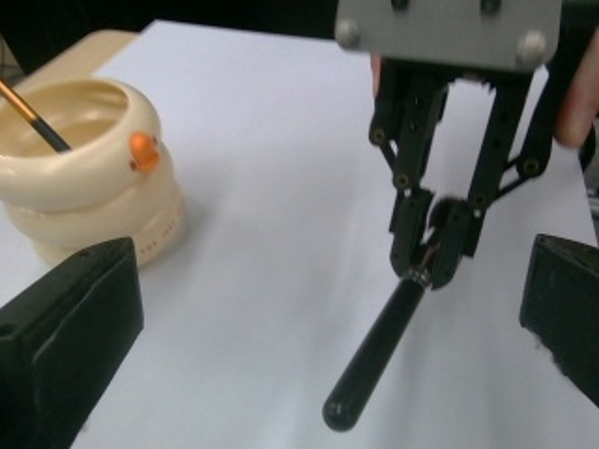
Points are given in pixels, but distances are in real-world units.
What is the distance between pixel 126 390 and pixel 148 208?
10.5 cm

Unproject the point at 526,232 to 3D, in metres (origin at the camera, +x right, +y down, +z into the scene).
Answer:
(0.164, 0.006, 0.297)

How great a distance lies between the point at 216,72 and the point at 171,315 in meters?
0.30

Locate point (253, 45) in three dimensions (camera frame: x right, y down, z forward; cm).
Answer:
(-5.6, -21.8, 49.3)

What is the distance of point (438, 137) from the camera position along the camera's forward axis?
37.0 centimetres

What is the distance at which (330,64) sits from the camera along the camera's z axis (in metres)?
0.46

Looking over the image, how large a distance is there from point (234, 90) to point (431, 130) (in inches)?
11.65

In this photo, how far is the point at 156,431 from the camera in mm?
207

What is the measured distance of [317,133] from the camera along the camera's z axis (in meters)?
0.38

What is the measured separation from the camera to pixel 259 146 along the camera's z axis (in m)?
0.36

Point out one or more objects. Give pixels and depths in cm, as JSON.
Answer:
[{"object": "black brush handle", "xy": [375, 348], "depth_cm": 15.2}]

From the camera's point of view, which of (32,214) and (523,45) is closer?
(523,45)

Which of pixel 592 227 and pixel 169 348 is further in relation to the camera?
pixel 592 227

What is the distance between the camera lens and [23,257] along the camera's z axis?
0.28 metres

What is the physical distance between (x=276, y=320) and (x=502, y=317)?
13.9cm

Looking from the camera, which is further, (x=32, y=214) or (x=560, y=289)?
(x=32, y=214)

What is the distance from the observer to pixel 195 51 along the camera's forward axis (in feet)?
1.59

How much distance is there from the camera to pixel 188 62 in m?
0.47
